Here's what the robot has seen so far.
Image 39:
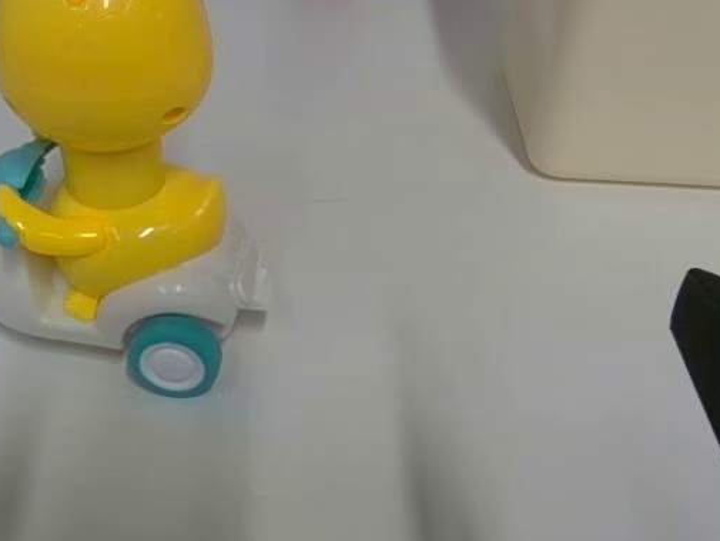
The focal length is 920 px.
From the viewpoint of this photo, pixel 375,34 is 17.5 inches away.
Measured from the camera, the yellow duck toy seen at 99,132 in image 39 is 8.4 inches away.
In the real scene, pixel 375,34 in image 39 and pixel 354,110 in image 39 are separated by 3.0 inches, point to point.
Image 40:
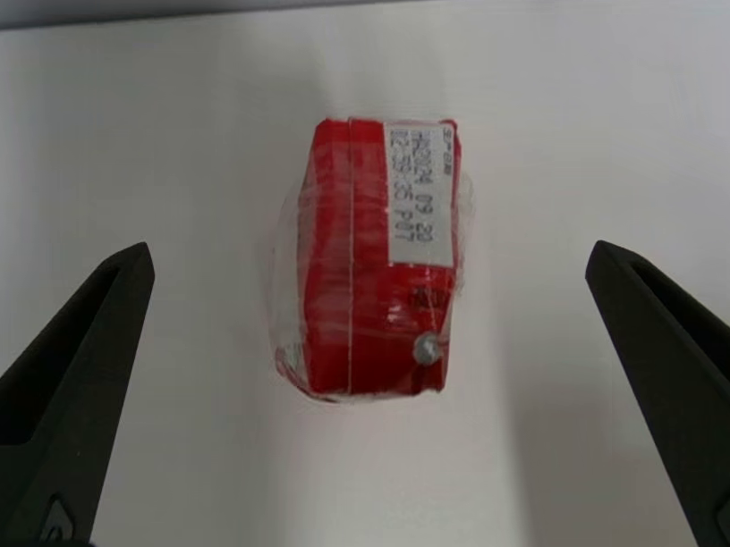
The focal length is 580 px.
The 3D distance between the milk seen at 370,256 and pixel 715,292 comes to 6.5 inches.
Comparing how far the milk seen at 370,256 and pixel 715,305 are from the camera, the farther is pixel 715,305.
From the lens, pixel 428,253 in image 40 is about 3.7 inches away.
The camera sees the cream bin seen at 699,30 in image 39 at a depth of 12.3 inches.
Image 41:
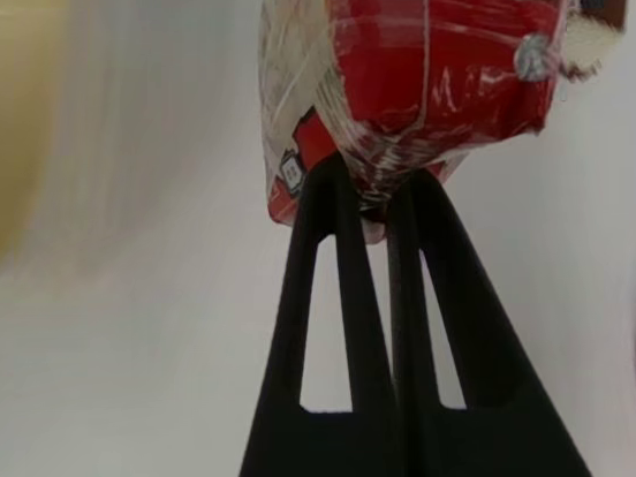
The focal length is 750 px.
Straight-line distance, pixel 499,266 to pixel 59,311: 6.6 inches.
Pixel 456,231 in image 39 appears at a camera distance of 12.7 inches.
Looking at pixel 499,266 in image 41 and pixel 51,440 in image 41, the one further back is pixel 499,266 in image 41.
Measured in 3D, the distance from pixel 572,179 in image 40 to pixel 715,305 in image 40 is 2.6 inches.
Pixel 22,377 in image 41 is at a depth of 10.1 inches.
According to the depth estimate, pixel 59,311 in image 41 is 10.3 inches from the camera.
